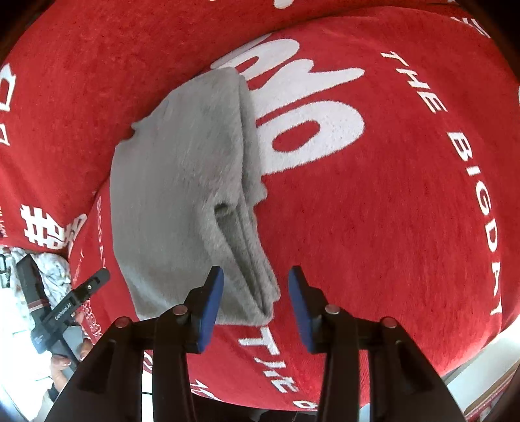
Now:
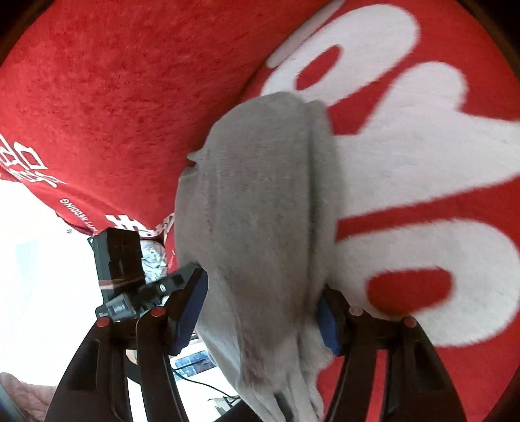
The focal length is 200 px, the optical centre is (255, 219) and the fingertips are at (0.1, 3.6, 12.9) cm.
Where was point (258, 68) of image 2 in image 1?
[205, 67]
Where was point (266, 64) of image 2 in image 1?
[210, 66]
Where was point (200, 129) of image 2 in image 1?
[154, 99]
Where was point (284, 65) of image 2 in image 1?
[224, 65]
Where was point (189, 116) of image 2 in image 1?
[154, 84]
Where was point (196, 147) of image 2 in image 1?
[142, 116]
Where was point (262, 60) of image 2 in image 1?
[210, 62]
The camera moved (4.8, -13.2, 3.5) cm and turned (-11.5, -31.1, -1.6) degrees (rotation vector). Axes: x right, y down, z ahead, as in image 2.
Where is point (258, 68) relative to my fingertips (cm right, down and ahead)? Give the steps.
Match in image 1: (205, 67)
Lens distortion: too large to triangulate
Estimated depth ≈ 13.8 cm
Right of the camera ≈ 0.3 cm
Down from the camera ≈ -13.2 cm
Offset = (right, down, depth) - fingertips = (0.3, -13.2, 13.8) - (0.1, 3.6, 12.9) = (0.2, -16.8, 0.9) cm
Would the fingertips close on that exact spot? no
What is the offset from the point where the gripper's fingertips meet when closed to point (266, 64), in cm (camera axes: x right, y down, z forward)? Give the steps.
Match in image 1: (210, 66)
Lens distortion: too large to triangulate
Estimated depth ≈ 12.8 cm
Right of the camera ≈ 0.9 cm
Down from the camera ≈ -12.9 cm
Offset = (right, down, depth) - fingertips = (0.9, -12.9, 12.8) - (0.1, 3.6, 12.9) = (0.8, -16.5, -0.1) cm
Would the fingertips close on that exact spot? no
